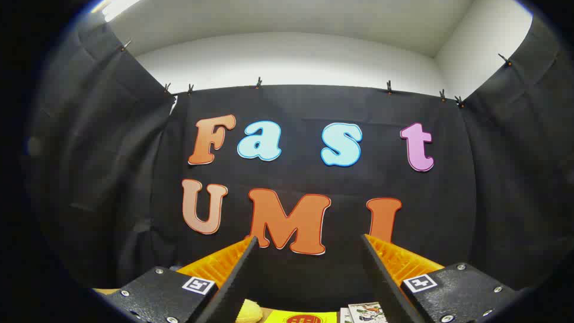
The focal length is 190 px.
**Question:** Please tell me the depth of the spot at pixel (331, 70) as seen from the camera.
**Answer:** The camera is 1.362m from the spot at pixel (331, 70).

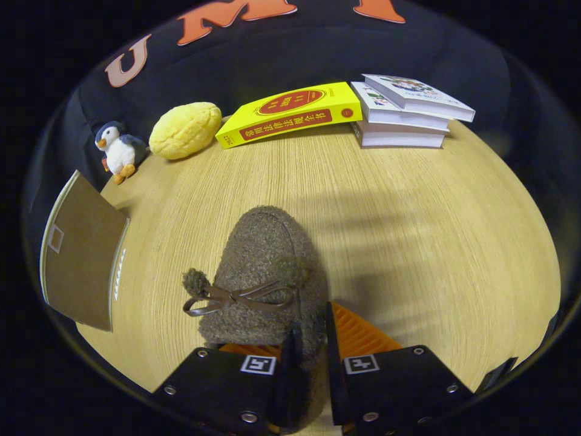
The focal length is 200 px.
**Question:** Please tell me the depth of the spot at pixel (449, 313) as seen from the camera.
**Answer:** The camera is 0.118m from the spot at pixel (449, 313).

